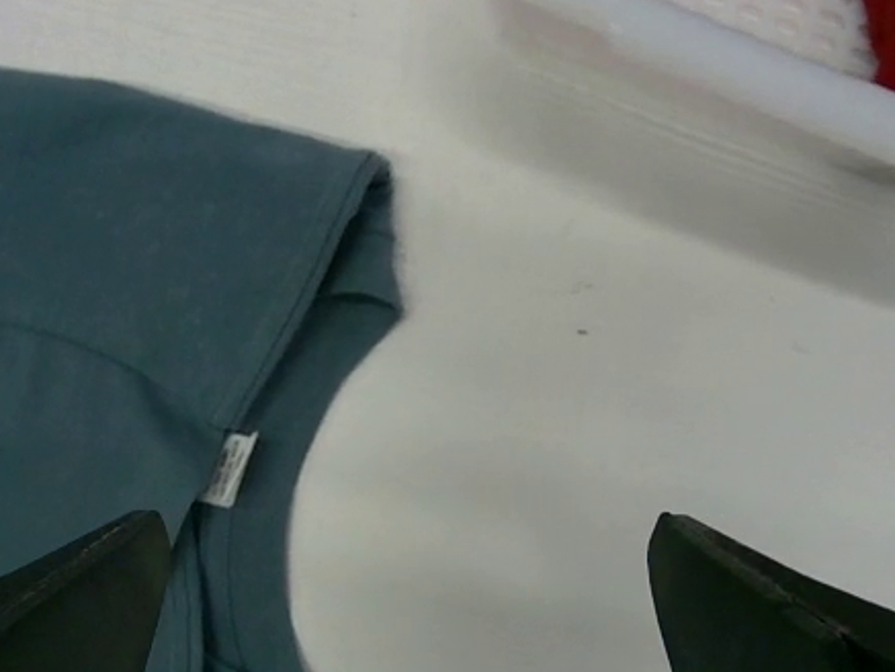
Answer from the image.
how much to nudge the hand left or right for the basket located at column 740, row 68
Right 85 millimetres.
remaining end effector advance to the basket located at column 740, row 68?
120 millimetres.
